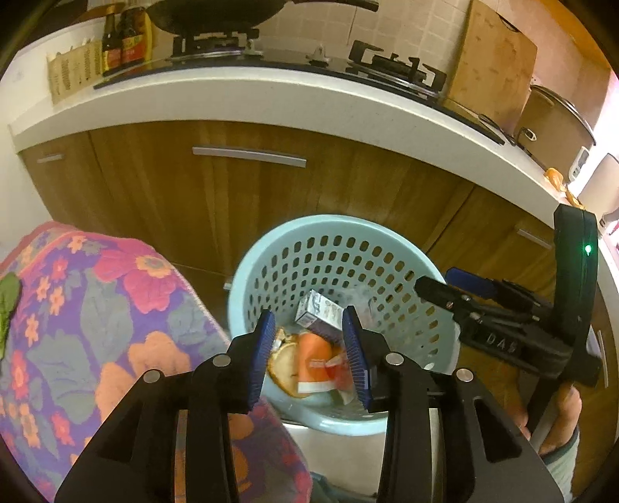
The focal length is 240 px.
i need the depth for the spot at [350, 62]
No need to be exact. approximately 372 millimetres
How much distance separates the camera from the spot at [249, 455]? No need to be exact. approximately 105 millimetres
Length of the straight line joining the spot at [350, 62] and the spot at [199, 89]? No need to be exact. approximately 359 millimetres
